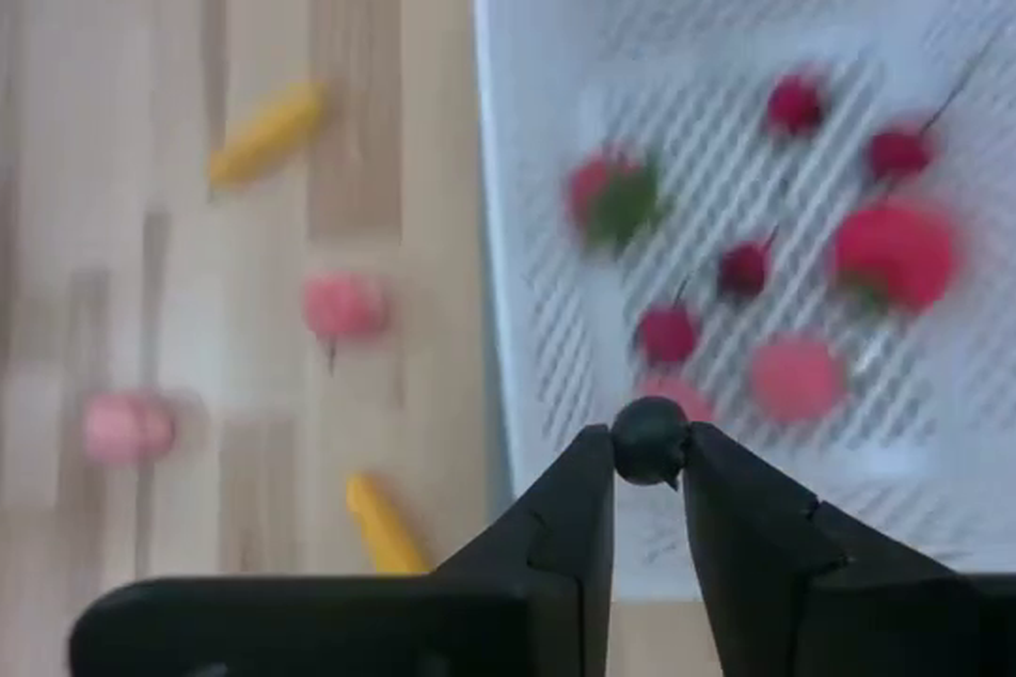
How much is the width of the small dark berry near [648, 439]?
1.2 cm

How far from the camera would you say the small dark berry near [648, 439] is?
9.8 cm

